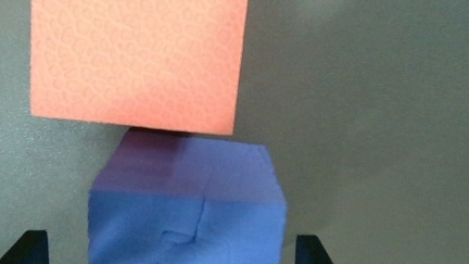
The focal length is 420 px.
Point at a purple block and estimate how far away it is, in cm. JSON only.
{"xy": [184, 250], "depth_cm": 13.2}
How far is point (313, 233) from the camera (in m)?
0.194
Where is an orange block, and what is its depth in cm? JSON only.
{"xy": [140, 13], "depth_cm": 11.6}
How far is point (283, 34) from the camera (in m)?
0.175
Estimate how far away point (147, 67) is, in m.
0.119
